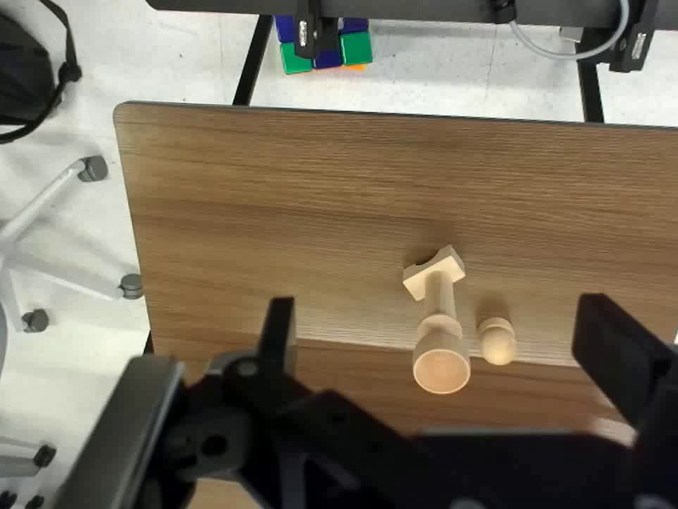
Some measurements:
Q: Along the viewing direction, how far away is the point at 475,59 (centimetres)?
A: 121.4cm
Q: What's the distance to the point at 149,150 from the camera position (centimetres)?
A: 58.3cm
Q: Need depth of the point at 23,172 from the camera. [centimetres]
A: 165.1cm
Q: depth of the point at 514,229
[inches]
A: 21.7in
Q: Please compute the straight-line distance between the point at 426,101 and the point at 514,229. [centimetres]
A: 80.8cm
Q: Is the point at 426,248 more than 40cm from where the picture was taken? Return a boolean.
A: True
